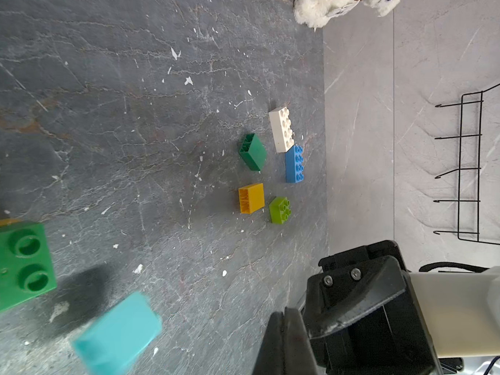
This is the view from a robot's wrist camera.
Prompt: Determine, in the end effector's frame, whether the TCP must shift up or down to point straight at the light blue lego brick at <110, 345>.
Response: down

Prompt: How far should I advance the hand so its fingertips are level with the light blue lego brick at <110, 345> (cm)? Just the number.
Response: 3.0

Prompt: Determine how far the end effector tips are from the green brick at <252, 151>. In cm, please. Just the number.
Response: 25.0

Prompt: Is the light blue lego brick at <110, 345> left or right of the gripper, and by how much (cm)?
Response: left 10.5

